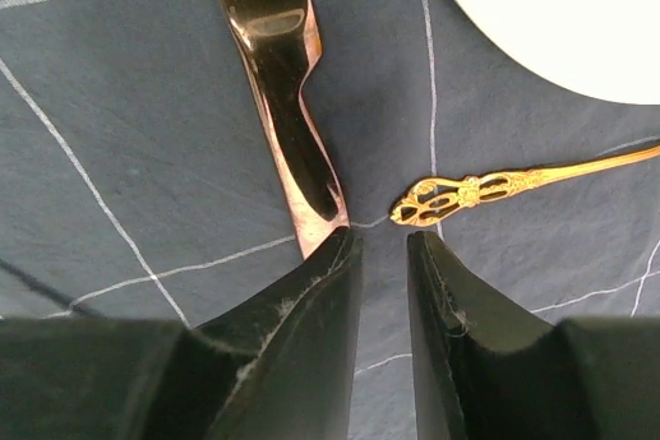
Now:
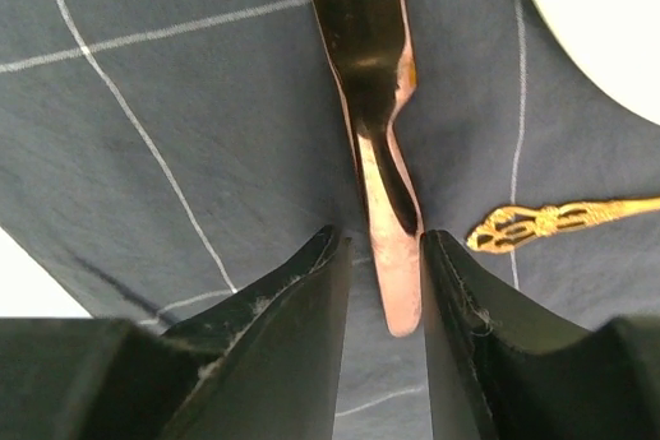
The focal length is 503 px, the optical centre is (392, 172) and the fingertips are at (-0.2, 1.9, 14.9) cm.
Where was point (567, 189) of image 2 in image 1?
[486, 158]
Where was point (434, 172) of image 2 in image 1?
[349, 144]
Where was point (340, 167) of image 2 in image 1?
[252, 140]
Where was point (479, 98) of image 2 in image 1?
[387, 65]
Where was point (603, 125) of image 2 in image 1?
[515, 92]
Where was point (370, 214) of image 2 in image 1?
[288, 190]
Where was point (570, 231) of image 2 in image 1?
[492, 201]
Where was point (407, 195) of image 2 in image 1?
[328, 170]
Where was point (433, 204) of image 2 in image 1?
[350, 177]
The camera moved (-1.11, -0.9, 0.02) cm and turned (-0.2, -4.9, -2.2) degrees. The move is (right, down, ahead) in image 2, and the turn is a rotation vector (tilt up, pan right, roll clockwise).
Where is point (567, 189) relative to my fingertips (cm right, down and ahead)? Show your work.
In image 1: (486, 158)
Lens distortion: small
With the camera's turn undone = (486, 158) rotated by (0.2, 4.9, 2.2) degrees = (532, 160)
Parallax in x = 532 - 567 = -35 px
Pixels from centre = 532 - 392 = 140 px
Depth = (focal length * move right - pixels from centre * move ahead) / parallax = (503 * (-1.11) - 140 * 0.02) / (-35) = (-558.33 - 2.8) / (-35) = -561.13 / (-35) = 16.0 cm
Right of the camera = (x - centre x) * depth / focal length = (567 - 392) * 16.0 / 503 = 5.6 cm
Down from the camera = (y - centre y) * depth / focal length = (189 - 172) * 16.0 / 503 = 0.5 cm
From the fingertips = (right, down, depth) - fingertips = (5.6, 0.5, 16.0) - (-0.2, 1.9, 14.9) = (5.8, -1.4, 1.1) cm
If I closed now, would that point be between the fingertips? no
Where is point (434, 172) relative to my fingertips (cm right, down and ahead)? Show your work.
In image 1: (349, 144)
Lens distortion: small
With the camera's turn undone = (349, 144) rotated by (0.2, 4.9, 2.2) degrees = (393, 142)
Parallax in x = 393 - 434 = -41 px
Pixels from centre = 393 - 392 = 1 px
Depth = (focal length * move right - pixels from centre * move ahead) / parallax = (503 * (-1.11) - 1 * 0.02) / (-41) = (-558.33 - 0.02) / (-41) = -558.35 / (-41) = 13.6 cm
Right of the camera = (x - centre x) * depth / focal length = (434 - 392) * 13.6 / 503 = 1.1 cm
Down from the camera = (y - centre y) * depth / focal length = (172 - 172) * 13.6 / 503 = 0.0 cm
From the fingertips = (right, down, depth) - fingertips = (1.1, 0.0, 13.6) - (-0.2, 1.9, 14.9) = (1.3, -1.9, -1.3) cm
If I closed now, would that point be between the fingertips? no
